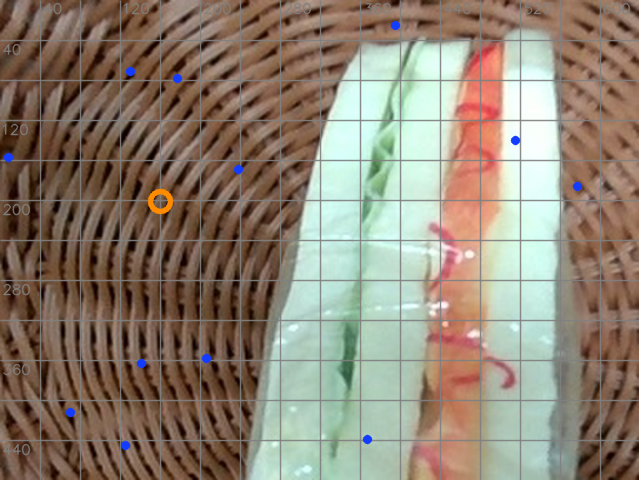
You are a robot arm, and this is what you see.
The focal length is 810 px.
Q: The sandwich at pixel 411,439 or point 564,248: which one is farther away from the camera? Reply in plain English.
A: Point 564,248 is deeper.
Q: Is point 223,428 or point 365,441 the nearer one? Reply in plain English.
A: Point 365,441 is closest.
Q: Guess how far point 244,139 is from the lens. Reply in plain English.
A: Depth: 8.7 inches.
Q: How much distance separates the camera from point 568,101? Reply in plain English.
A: It's about 7.9 inches away.
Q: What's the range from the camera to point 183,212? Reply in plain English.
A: Maybe 8.9 inches.
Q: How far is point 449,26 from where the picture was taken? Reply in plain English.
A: Roughly 8.2 inches.
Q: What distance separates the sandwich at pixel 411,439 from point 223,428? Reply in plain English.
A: 4.4 inches
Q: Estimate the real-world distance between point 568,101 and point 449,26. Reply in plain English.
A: Straight line: 1.4 inches.
